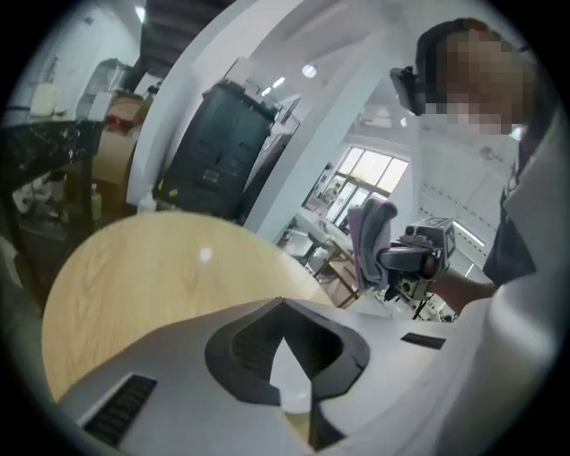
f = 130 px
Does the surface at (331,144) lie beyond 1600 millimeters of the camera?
no
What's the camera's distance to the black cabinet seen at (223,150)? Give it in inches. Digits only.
30.2
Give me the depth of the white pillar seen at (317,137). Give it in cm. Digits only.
68.1
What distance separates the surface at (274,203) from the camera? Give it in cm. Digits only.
80.3
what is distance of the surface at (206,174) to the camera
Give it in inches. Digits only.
31.4
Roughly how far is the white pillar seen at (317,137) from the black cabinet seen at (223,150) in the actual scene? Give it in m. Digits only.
0.589
